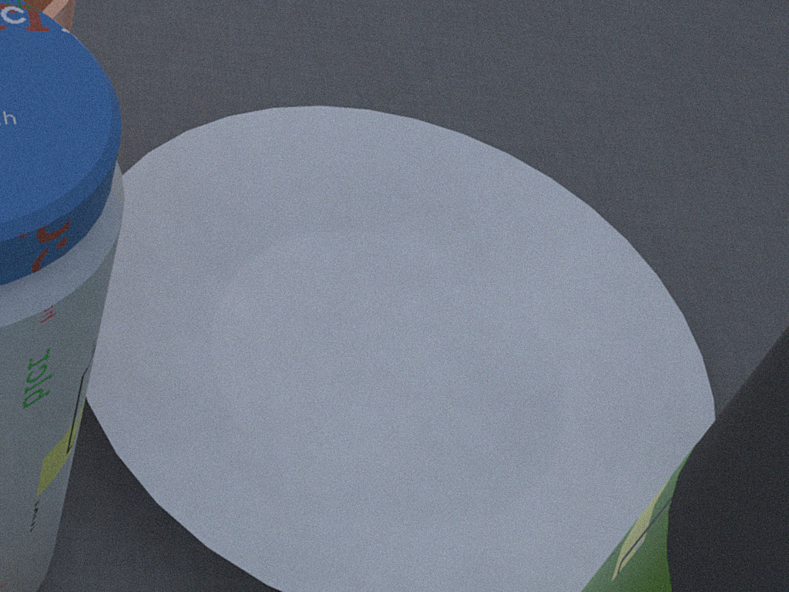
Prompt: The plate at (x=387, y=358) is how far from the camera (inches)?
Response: 16.1 inches.

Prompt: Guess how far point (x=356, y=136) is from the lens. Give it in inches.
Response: 17.8 inches.

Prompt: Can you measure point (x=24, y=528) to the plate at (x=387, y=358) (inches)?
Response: 5.9 inches.

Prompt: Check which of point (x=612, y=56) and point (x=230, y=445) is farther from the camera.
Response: Point (x=612, y=56).

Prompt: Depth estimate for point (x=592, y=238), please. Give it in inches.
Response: 17.8 inches.

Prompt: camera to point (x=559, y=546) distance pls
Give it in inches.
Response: 14.5 inches.

